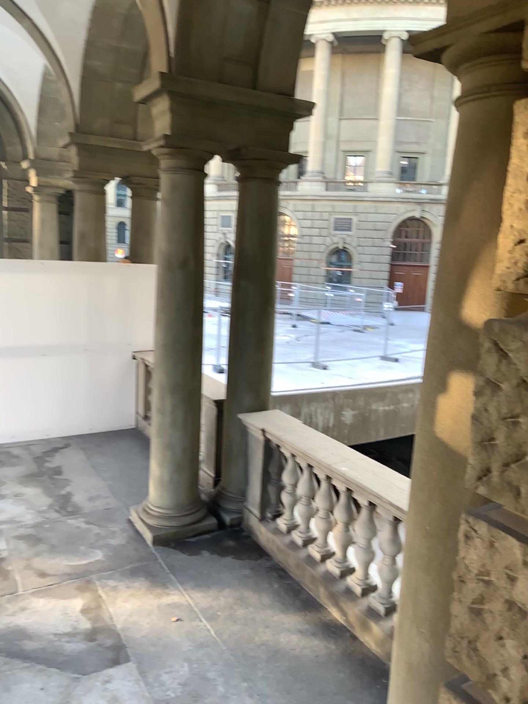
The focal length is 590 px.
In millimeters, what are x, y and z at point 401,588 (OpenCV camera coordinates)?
(538, 948, 2271)

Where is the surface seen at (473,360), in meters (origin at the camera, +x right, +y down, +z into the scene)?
(0.67, 0.05, 1.86)

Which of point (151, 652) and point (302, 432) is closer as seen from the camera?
point (151, 652)

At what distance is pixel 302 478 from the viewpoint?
432cm

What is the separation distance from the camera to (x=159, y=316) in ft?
15.0

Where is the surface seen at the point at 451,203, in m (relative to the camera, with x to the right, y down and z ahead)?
(0.65, -0.48, 2.02)

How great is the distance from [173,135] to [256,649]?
11.5ft

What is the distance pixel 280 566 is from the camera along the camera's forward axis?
14.3 feet

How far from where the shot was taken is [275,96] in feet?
14.9

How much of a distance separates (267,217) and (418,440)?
9.90 feet

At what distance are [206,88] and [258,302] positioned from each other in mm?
1681

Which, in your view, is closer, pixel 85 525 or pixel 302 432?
pixel 302 432

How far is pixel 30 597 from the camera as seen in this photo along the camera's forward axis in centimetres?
387

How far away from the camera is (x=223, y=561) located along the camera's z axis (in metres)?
4.42

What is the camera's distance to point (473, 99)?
1.92m

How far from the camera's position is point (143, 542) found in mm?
4609

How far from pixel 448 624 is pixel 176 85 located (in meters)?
3.81

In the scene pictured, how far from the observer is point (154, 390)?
4680mm

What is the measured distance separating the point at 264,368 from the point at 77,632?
239cm

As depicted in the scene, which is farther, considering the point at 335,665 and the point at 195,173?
the point at 195,173

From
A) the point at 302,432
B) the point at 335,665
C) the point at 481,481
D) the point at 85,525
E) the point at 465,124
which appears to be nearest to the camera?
the point at 481,481

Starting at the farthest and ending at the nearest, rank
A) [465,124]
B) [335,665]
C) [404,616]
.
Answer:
[335,665]
[404,616]
[465,124]

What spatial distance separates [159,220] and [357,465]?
2.32 meters
